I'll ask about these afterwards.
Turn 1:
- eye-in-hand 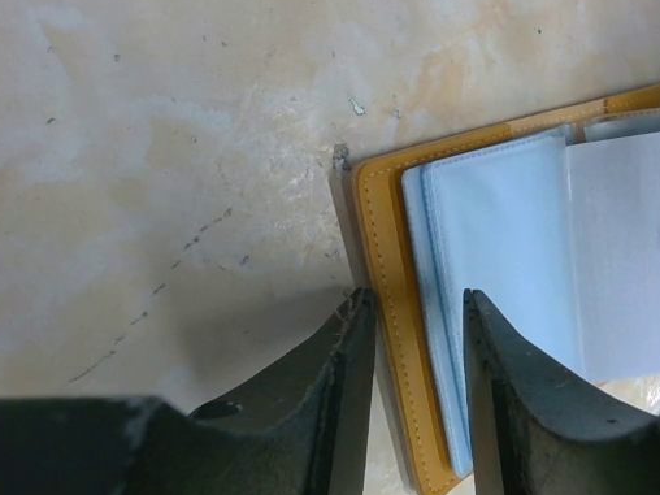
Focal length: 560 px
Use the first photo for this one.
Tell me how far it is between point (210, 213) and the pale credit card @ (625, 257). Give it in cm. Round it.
13 cm.
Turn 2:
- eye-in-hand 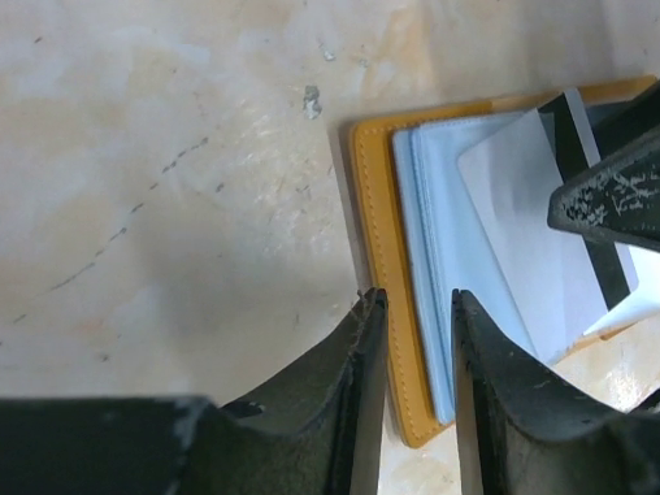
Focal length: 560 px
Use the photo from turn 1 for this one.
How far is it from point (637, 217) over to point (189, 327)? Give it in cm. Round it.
14 cm.
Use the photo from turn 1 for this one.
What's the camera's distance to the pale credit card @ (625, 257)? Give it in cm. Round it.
17 cm.
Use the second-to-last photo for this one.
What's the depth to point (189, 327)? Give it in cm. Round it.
14 cm.
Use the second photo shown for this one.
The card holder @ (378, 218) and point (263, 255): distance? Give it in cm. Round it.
3 cm.
